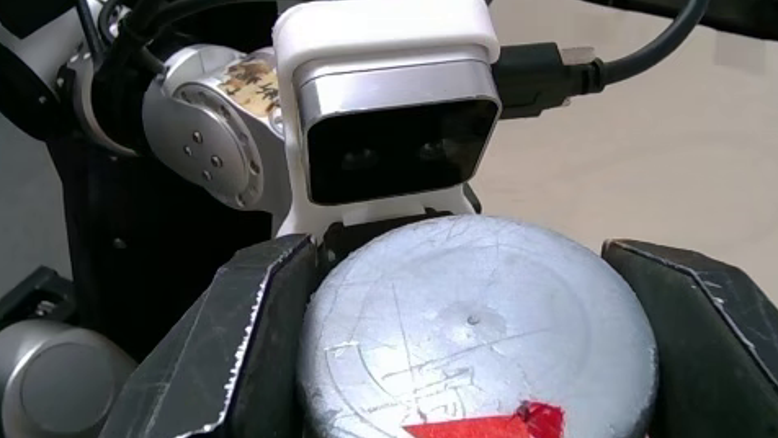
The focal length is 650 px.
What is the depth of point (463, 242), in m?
0.093
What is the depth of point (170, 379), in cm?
6.3
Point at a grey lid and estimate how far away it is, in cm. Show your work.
Location: (461, 317)
Edges: (302, 342), (651, 406)
Size in the image = sqrt((651 - 302)^2 + (406 - 342)^2) = 355 px
Physical size ≈ 4.2 cm
Depth = focal length * physical size / size in the image = 650 * 4.2 / 355 = 7.7 cm
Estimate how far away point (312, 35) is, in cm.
12.8
